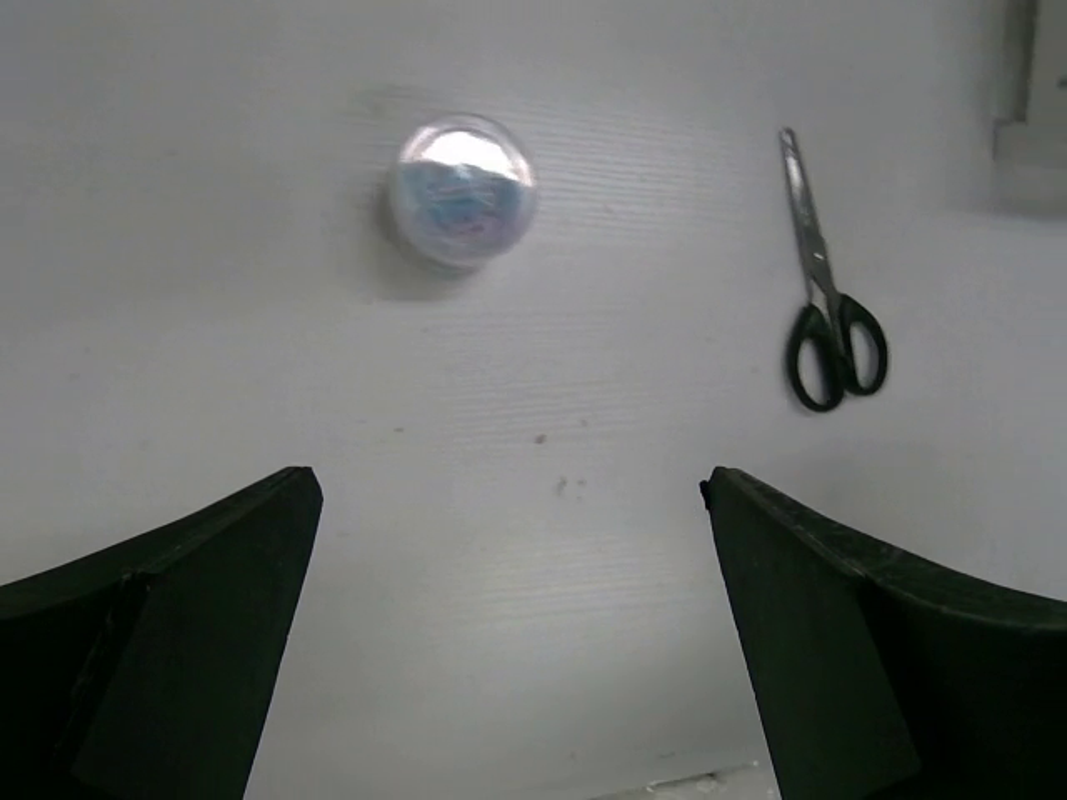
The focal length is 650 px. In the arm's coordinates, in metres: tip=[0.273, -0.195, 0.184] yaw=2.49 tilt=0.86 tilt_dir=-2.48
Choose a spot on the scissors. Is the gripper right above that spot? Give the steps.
Scissors: at (827, 329)
Spot straight below the gripper: (426, 420)
Error right in the image ≈ 0.224 m
Error up in the image ≈ 0.045 m
Image right, in the arm's axes = (cos(yaw), sin(yaw)) = (cos(2.49), sin(2.49)) = (-0.795, 0.606)
Image up, in the arm's axes = (-sin(yaw), cos(yaw)) = (-0.606, -0.795)
Move = error right · image right + error up · image up = 0.224 · (-0.795, 0.606) + 0.045 · (-0.606, -0.795) = (-0.205, 0.100) m
Goal = tip + move = (0.273, -0.195) + (-0.205, 0.100) = (0.068, -0.095) m
Distance to move = √((-0.205)² + 0.100²) = 0.228 m
Lined up (within 0.02 m)? 0.228 ≥ 0.02, so no
